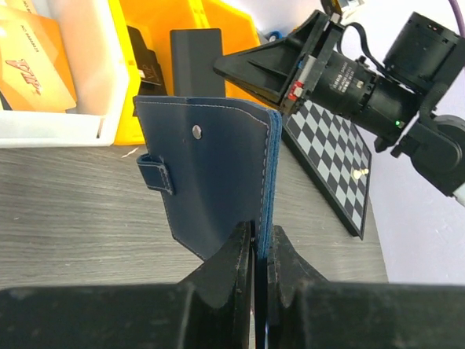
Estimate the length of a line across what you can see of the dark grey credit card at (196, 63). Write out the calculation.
Physical span ≈ 4.3 cm
Edge pixels: (172, 65), (213, 62)
Span in the image = √((213 - 172)² + (65 - 62)²) = 41 px
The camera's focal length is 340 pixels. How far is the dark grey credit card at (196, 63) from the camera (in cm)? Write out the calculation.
Depth = focal length × physical span / span in the image = 340 × 4.3 / 41 = 35.7 cm
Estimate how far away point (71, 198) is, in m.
0.299
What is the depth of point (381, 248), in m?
0.846
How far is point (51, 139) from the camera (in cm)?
26.9
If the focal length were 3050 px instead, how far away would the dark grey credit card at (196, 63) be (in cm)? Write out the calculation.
Depth = focal length × physical span / span in the image = 3050 × 4.3 / 41 = 319.9 cm
